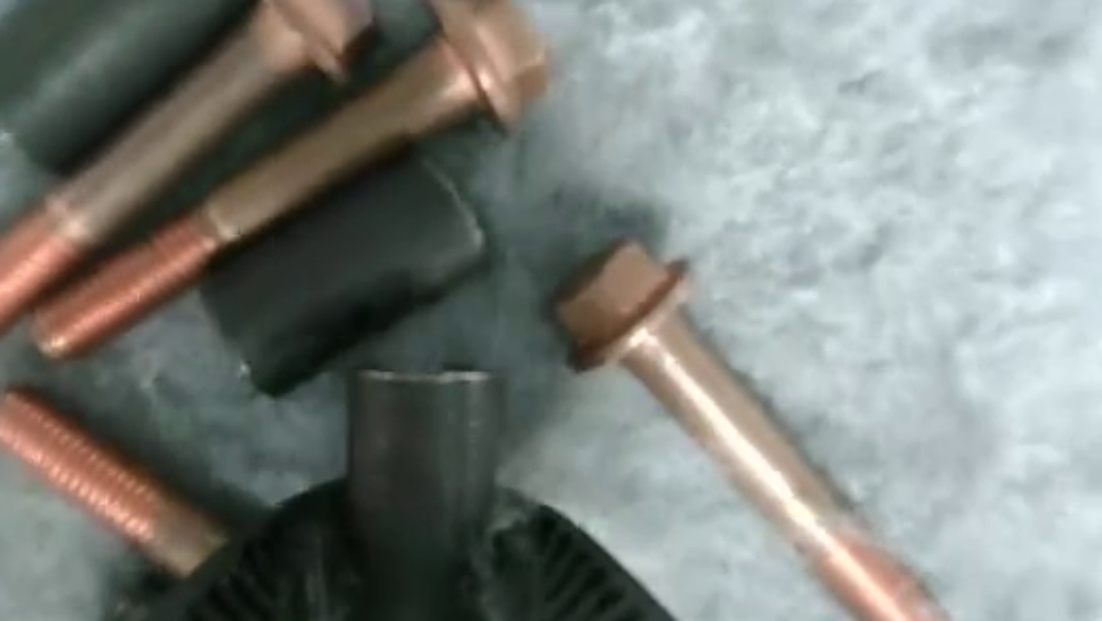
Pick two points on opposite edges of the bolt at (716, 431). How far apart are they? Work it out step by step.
True size: about 6.3 cm
Opposite edges: (591, 262), (855, 618)
Size in the image = sqrt((855 - 591)^2 + (618 - 262)^2) = 443 px
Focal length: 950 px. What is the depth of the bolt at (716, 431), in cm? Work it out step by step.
Distance = focal length * true size / size in the image = 950 * 6.3 / 443 = 13.5 cm
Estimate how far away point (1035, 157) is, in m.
0.136
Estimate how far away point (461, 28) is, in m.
0.120
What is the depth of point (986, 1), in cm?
13.5
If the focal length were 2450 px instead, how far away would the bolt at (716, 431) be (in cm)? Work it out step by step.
Distance = focal length * true size / size in the image = 2450 * 6.3 / 443 = 34.8 cm
